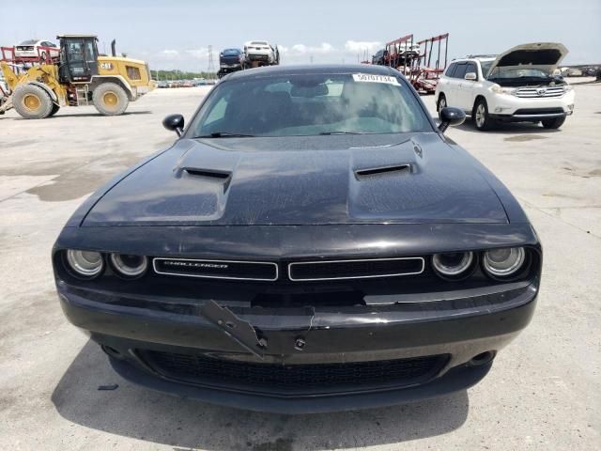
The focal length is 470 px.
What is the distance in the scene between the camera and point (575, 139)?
31.5 feet

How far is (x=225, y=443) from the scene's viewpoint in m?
1.92

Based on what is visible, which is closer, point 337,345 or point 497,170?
point 337,345

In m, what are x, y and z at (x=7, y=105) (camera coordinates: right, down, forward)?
(-11.10, -4.53, 17.83)

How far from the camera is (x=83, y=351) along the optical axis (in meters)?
2.61

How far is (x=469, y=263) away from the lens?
5.67 feet

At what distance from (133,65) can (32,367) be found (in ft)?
57.8

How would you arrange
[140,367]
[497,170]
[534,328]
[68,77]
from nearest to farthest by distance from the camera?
[140,367], [534,328], [497,170], [68,77]

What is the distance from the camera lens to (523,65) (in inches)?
434

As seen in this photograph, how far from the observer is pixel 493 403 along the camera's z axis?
6.94ft

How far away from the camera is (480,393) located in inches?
85.8

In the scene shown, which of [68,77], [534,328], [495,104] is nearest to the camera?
[534,328]

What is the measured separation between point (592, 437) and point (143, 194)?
6.90 ft

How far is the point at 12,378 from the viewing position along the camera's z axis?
242 centimetres

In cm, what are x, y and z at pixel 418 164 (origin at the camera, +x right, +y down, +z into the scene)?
(55, -28, 221)

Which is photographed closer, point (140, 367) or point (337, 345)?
point (337, 345)

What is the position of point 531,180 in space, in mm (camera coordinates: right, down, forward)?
(3130, -603, 6375)

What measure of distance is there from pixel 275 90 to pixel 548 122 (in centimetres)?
1002

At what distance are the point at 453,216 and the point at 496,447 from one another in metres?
0.95

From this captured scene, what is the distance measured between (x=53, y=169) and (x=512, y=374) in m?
8.07

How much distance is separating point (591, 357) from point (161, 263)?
2.19 meters

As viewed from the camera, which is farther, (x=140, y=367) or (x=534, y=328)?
(x=534, y=328)

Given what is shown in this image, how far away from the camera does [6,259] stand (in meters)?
4.00
